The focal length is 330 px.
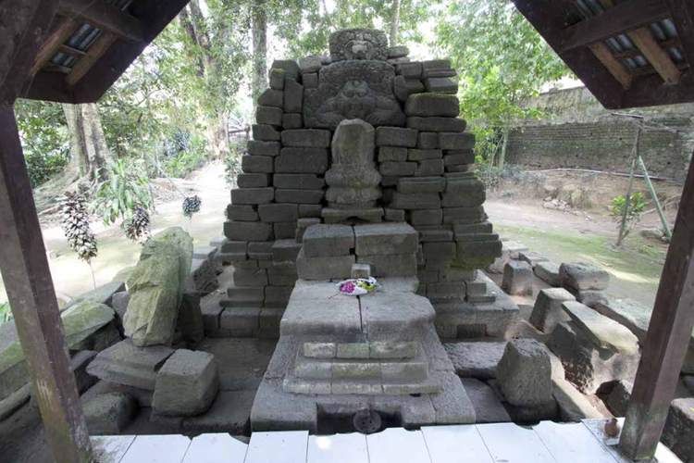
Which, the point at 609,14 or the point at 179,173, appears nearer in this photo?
the point at 609,14

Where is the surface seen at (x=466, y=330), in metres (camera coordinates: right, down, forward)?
(1.43, 1.18, 3.97)

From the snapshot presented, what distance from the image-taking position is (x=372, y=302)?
261 cm

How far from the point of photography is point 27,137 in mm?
9281

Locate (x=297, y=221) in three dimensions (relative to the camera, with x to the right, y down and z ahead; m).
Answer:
(-0.59, -0.12, 3.95)

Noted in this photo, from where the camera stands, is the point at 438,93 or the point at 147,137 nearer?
the point at 438,93

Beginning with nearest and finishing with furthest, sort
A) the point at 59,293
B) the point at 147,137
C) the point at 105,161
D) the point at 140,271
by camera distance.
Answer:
the point at 140,271 → the point at 59,293 → the point at 105,161 → the point at 147,137

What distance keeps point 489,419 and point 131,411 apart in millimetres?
2891

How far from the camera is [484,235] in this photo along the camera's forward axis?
12.9ft

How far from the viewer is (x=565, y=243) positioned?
27.0ft

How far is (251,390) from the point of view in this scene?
9.79 ft

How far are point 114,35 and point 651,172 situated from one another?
15.7 m

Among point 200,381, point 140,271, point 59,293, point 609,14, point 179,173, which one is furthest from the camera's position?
point 179,173

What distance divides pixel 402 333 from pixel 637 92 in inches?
99.4

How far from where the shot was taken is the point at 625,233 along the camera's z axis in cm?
834

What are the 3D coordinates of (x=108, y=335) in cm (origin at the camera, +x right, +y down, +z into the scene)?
(-261, 114, 363)

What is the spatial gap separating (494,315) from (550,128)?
49.1 feet

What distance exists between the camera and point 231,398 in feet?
9.43

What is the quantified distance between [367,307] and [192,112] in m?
11.7

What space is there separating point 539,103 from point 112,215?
18.1m

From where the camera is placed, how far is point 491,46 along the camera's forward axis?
27.5ft

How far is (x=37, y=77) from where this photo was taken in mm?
2410

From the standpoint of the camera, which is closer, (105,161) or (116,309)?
(116,309)
